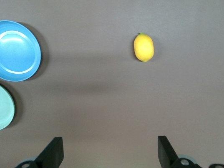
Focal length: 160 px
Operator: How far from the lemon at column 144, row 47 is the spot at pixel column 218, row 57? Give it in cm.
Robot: Approximately 27.2 cm
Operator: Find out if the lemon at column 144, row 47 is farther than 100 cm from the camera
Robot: Nope
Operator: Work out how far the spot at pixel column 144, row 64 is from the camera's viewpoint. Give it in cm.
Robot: Approximately 54.9 cm
